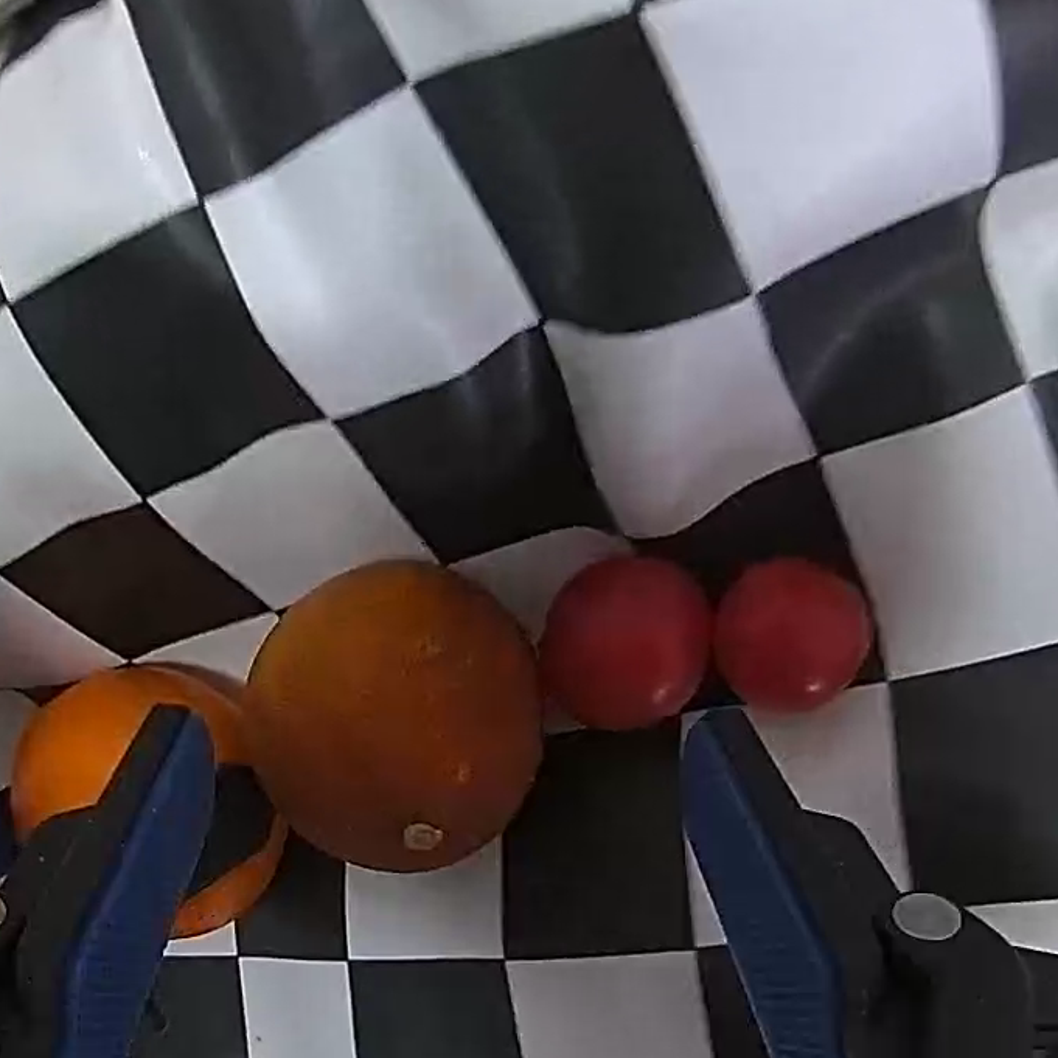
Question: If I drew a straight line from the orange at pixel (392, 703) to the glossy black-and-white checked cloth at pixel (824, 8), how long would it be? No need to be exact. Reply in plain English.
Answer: I'd say 5 in.

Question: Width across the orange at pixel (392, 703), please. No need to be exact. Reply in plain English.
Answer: I'd put it at 2 in.

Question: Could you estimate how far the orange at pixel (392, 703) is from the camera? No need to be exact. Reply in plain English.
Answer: Estimated at 6 in.

